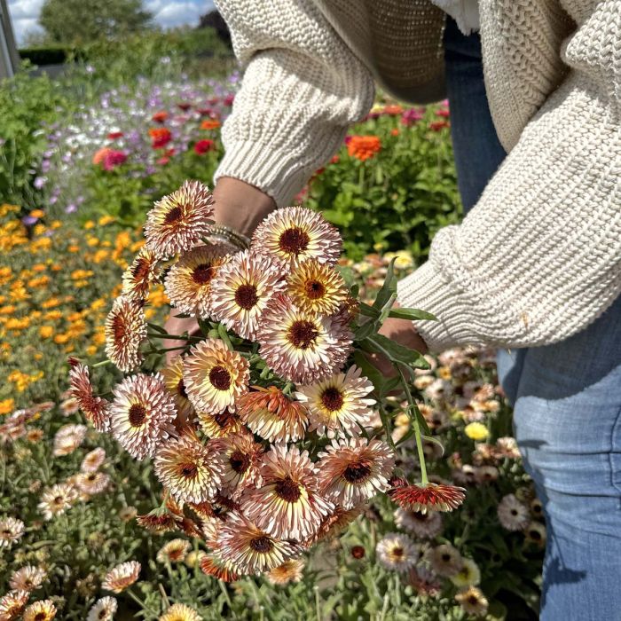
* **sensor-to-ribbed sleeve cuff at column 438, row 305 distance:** 84.0 centimeters.
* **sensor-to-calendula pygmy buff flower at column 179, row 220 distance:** 71.2 centimeters.
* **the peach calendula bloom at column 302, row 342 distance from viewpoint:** 66.1 centimeters.
